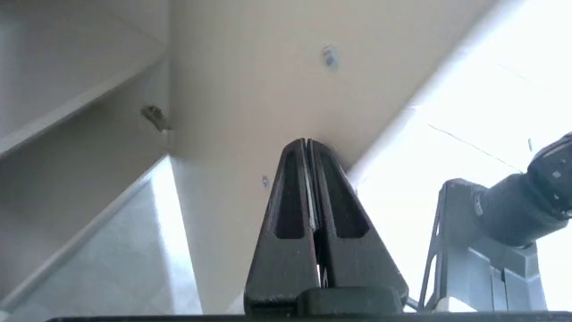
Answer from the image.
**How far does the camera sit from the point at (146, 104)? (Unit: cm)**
56.9 centimetres

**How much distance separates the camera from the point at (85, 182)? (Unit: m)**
0.560 metres

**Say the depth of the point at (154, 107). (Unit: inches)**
22.2 inches

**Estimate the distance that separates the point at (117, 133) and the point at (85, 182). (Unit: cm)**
12.3 centimetres

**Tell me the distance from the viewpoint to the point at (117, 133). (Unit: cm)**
62.3 centimetres

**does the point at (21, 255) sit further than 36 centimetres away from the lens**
Yes

